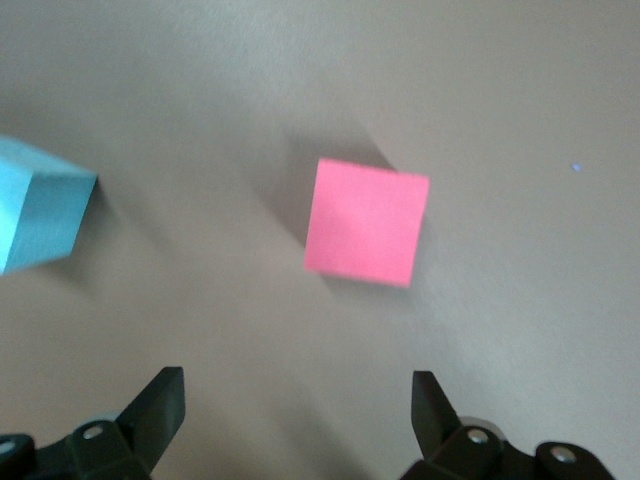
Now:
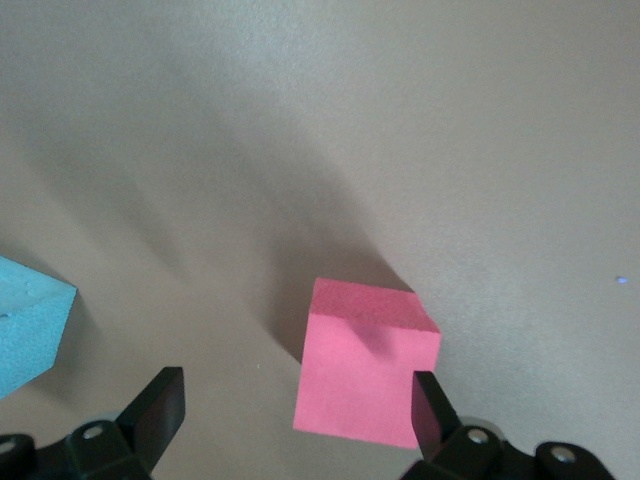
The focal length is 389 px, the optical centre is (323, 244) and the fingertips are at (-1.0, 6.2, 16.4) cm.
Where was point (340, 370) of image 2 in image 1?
[345, 215]
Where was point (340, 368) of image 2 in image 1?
[345, 213]
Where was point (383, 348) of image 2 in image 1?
[382, 194]
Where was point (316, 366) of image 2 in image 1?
[324, 210]
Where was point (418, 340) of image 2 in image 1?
[411, 187]
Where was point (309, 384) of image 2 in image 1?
[318, 226]
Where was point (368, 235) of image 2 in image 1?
[362, 122]
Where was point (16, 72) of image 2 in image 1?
out of view
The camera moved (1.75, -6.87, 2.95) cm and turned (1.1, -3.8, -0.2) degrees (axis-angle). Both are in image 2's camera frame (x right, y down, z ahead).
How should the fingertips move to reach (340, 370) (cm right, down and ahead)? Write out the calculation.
In image 1: (345, 215)
Lens distortion: small
Without the rotation = (345, 215) rotated by (-1.1, 3.8, 0.2) degrees = (371, 222)
Disparity in y = 222 - 370 = -148 px
Pixels from centre = 222 - 244 = -22 px
Depth = (focal length × move down - pixels from centre × move ahead) / disparity = (389 × (-6.87) - (-22) × 2.95) / (-148) = (-2672.43 - (-64.9)) / (-148) = -2607.53 / (-148) = 17.6 cm
Right of the camera = (x - centre x) × depth / focal length = (340 - 323) × 17.6 / 389 = 0.8 cm
Down from the camera = (y - centre y) × depth / focal length = (370 - 244) × 17.6 / 389 = 5.7 cm
Offset = (right, down, depth) - fingertips = (0.8, 5.7, 17.6) - (-1.0, 6.2, 16.4) = (1.8, -0.5, 1.2) cm
Between the fingers? maybe
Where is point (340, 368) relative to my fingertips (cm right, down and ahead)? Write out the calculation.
In image 1: (345, 213)
Lens distortion: small
Without the rotation = (345, 213) rotated by (-1.1, 3.8, 0.2) degrees = (371, 220)
Disparity in y = 220 - 368 = -148 px
Pixels from centre = 220 - 244 = -24 px
Depth = (focal length × move down - pixels from centre × move ahead) / disparity = (389 × (-6.87) - (-24) × 2.95) / (-148) = (-2672.43 - (-70.8)) / (-148) = -2601.63 / (-148) = 17.6 cm
Right of the camera = (x - centre x) × depth / focal length = (340 - 323) × 17.6 / 389 = 0.8 cm
Down from the camera = (y - centre y) × depth / focal length = (368 - 244) × 17.6 / 389 = 5.6 cm
Offset = (right, down, depth) - fingertips = (0.8, 5.6, 17.6) - (-1.0, 6.2, 16.4) = (1.8, -0.6, 1.2) cm
Between the fingers? maybe
